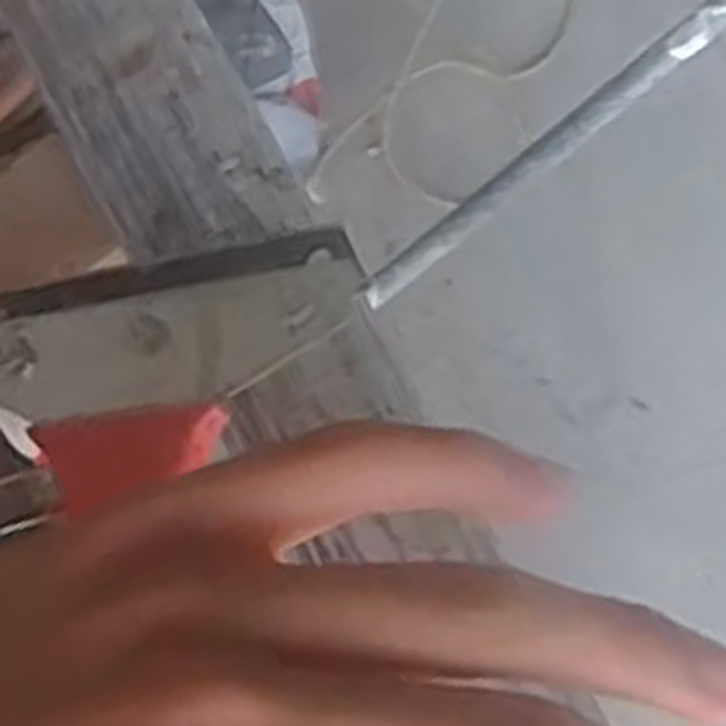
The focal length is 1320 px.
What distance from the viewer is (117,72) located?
0.904 feet

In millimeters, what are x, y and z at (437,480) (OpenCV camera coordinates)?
(12, 18, 213)

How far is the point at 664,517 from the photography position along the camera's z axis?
139.5 cm

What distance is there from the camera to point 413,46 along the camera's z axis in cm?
143.6

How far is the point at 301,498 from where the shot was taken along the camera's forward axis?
0.685ft

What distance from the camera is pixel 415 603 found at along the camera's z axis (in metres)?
0.198

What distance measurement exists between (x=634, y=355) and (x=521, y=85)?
0.332 meters

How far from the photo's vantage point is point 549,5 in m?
1.519

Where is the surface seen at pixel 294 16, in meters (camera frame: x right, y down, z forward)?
(-0.074, -0.377, 1.402)

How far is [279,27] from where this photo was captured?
139.8 cm

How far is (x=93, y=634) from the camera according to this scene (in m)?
0.194

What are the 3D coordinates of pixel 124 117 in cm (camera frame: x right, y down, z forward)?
(-5.0, -5.2, 27.5)

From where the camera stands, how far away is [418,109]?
4.822 feet
